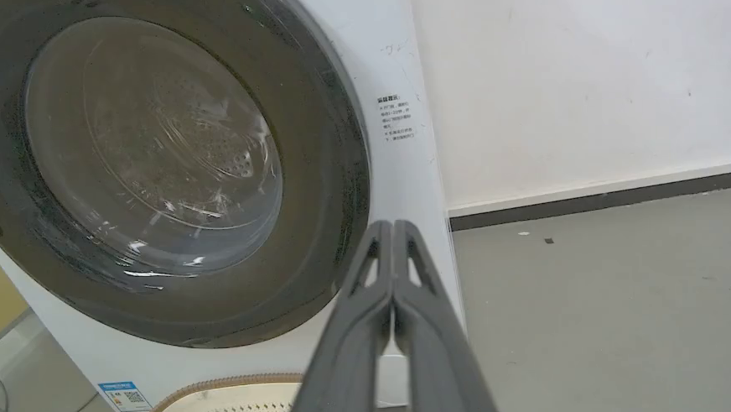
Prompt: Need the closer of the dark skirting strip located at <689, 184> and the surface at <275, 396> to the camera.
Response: surface at <275, 396>

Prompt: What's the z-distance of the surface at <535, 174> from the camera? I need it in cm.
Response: 95.5

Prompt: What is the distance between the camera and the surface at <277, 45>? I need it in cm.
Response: 35.8

